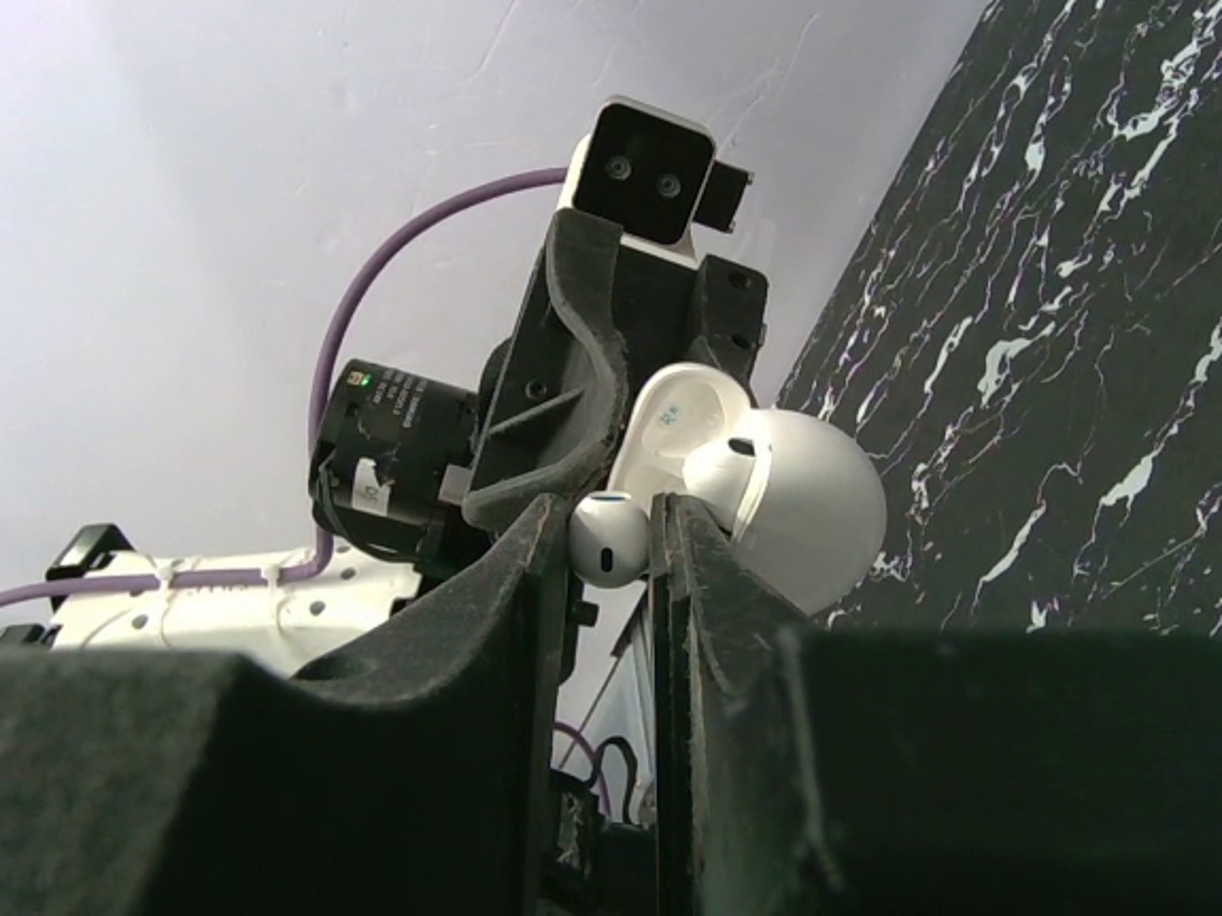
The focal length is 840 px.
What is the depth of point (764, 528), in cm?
14.8
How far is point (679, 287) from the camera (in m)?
0.270
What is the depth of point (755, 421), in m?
0.148
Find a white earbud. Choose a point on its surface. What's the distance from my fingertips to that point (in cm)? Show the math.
Where the fingertips would meet: at (612, 508), depth ≈ 14.9 cm
White earbud: at (606, 532), depth ≈ 13.8 cm
Forward = object depth − fingertip depth = 13.8 − 14.9 = -1.1 cm
Right of the fingertips ≈ 0.0 cm
Down from the fingertips ≈ 0.3 cm
Distance = √(forward² + right² + down²) = √((-1.1)² + 0.0² + 0.3²) = 1.1 cm
